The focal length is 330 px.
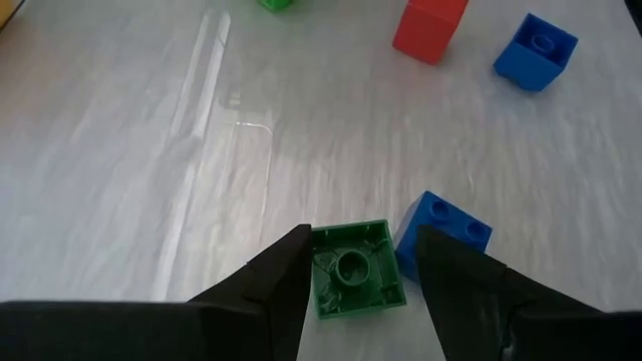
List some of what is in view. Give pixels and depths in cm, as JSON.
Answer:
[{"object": "blue block", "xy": [457, 222], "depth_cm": 13.4}, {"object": "small green block", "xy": [353, 270], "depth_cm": 12.1}]

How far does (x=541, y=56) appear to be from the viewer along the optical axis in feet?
0.599

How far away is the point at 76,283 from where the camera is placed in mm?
127

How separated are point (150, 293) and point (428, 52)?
18.9cm

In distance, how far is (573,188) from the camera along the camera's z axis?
6.83 inches

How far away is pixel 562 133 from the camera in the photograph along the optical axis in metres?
0.188

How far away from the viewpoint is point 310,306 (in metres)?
0.133

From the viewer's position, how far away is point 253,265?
0.243 feet

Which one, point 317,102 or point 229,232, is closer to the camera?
point 229,232

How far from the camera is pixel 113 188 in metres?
0.144

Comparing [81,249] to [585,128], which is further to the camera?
[585,128]

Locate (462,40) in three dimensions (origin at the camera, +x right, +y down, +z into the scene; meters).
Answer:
(0.091, -0.093, 0.210)

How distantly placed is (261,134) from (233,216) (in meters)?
0.044

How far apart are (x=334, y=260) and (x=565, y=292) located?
114 mm

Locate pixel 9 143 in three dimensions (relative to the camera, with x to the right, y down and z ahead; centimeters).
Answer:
(-14.3, -1.8, 14.7)

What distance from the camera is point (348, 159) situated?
0.164 m

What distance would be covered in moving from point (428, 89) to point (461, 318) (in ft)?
0.483

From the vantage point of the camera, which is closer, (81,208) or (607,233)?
(81,208)
